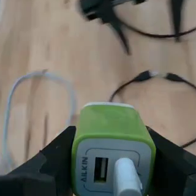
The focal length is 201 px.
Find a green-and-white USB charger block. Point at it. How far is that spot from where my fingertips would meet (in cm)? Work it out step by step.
Where the fingertips would meet: at (108, 135), depth ≈ 10.9 cm
Green-and-white USB charger block: at (112, 130), depth ≈ 7.0 cm
Ahead = object depth - fingertip depth = 7.0 - 10.9 = -3.9 cm
Right of the fingertips ≈ -0.2 cm
Down from the fingertips ≈ -0.8 cm
Total distance = sqrt(ahead^2 + right^2 + down^2) = sqrt((-3.9)^2 + (-0.2)^2 + (-0.8)^2) = 4.0 cm
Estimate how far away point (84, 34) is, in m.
0.420
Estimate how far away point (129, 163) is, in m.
0.067
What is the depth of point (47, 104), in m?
0.382
